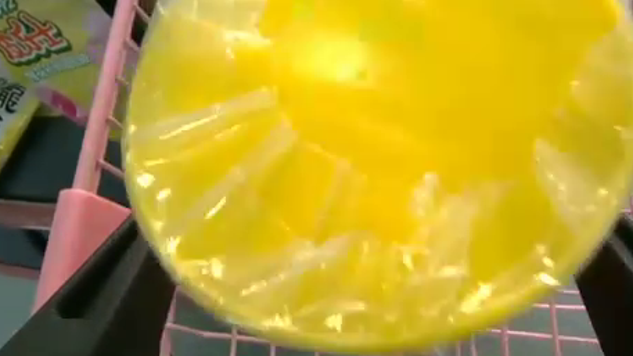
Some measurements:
**Question:** Range to the spot at (86, 245) in centimeters? Return JSON.
**Answer:** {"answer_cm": 17.8}

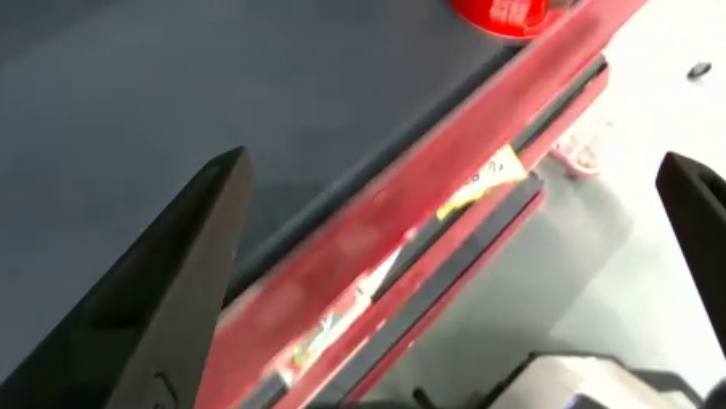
**Question:** Range to the spot at (494, 355) in centimeters? Return JSON.
**Answer:** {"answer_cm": 109.5}

